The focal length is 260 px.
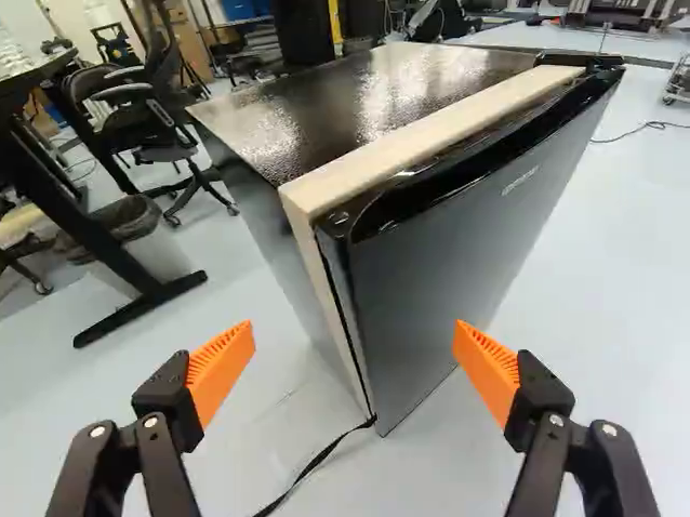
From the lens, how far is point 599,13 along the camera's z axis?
3.87 metres

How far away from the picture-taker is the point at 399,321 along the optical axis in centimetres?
30.4

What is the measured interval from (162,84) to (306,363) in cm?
127.7

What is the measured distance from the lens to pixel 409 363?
0.43 meters

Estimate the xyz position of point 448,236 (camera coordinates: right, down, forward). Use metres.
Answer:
(0.103, -0.022, 0.254)

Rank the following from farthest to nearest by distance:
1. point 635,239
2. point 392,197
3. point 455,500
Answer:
point 635,239
point 455,500
point 392,197

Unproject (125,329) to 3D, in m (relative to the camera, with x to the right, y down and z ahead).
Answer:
(-0.949, 0.309, 1.137)

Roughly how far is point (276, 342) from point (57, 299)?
1.26m

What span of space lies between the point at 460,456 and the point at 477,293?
20.68 inches

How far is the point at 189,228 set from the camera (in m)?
1.61

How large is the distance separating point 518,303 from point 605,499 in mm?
1052

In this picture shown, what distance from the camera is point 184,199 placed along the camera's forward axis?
64.97 inches

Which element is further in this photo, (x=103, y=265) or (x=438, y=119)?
(x=103, y=265)

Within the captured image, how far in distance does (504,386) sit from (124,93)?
5.299 feet

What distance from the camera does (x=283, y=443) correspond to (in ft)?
2.45

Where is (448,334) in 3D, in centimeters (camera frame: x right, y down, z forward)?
(20.3, 15.1, 49.6)

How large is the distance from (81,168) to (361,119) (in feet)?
11.51

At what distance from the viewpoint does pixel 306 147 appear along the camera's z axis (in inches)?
10.29

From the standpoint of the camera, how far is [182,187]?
1.84 m

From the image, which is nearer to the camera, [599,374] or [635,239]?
[599,374]

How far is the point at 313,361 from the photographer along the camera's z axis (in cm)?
91.2

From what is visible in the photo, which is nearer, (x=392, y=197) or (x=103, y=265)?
(x=392, y=197)

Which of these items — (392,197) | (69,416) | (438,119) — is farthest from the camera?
(69,416)
